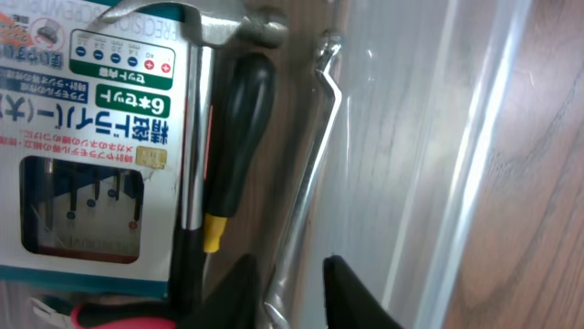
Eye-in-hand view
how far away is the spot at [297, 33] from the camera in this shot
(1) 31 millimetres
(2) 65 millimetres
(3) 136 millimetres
(3)
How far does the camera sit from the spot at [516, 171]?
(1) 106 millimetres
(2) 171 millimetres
(2)
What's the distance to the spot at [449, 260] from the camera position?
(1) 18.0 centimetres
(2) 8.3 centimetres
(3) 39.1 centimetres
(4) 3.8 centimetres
(1)
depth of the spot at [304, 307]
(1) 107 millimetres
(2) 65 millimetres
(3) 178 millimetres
(3)
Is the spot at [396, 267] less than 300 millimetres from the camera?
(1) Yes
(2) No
(1)
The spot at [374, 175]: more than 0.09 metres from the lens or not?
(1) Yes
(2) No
(1)
